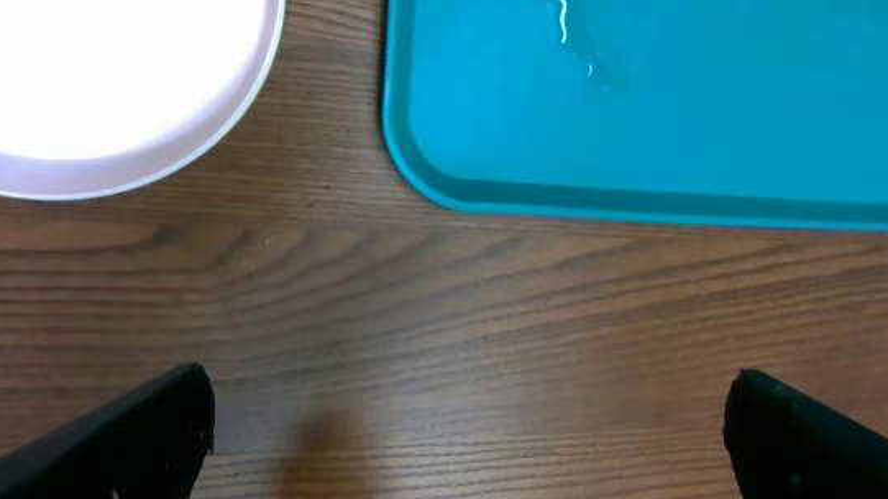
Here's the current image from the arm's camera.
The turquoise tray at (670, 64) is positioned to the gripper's right.
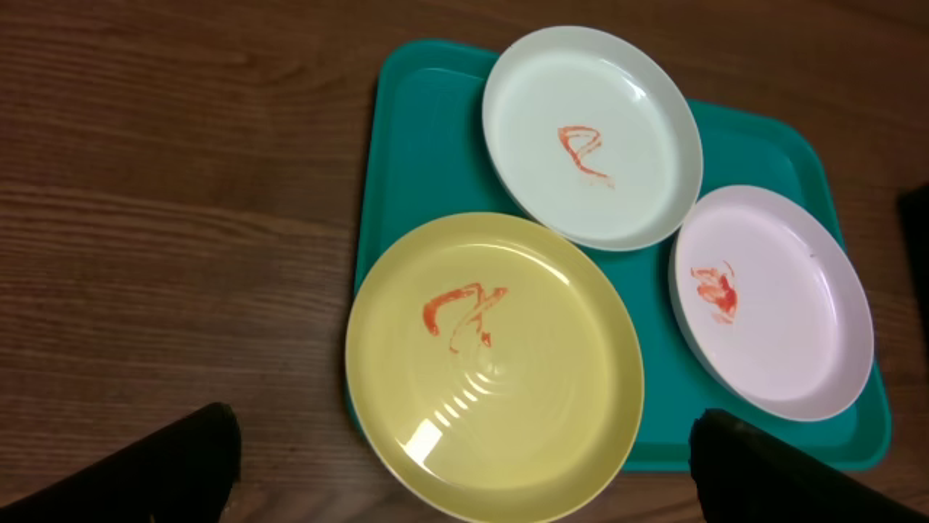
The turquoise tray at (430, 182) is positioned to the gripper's left.
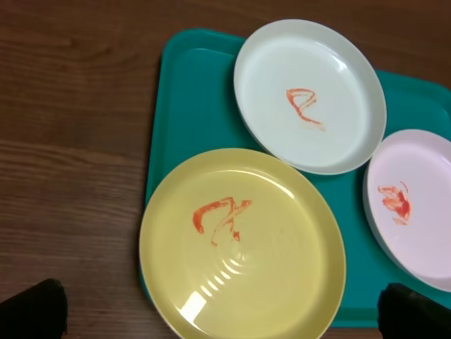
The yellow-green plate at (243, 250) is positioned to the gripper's right.
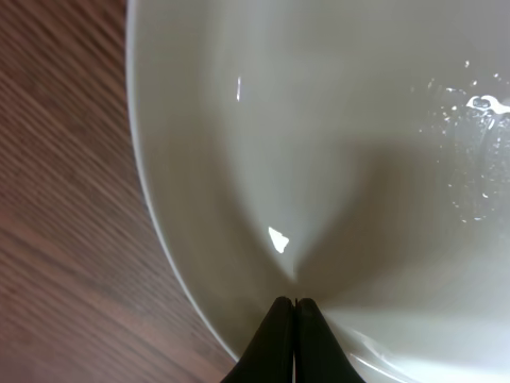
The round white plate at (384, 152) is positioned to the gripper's right.
